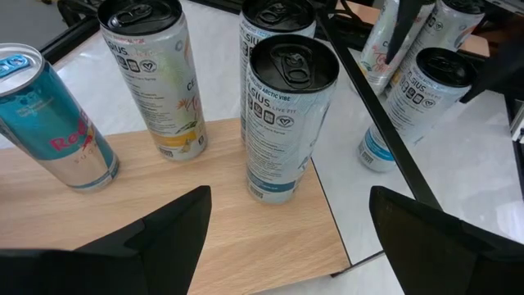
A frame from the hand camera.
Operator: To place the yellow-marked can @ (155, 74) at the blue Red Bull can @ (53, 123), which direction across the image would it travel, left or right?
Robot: left
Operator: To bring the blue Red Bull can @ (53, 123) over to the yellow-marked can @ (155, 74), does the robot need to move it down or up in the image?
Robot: up
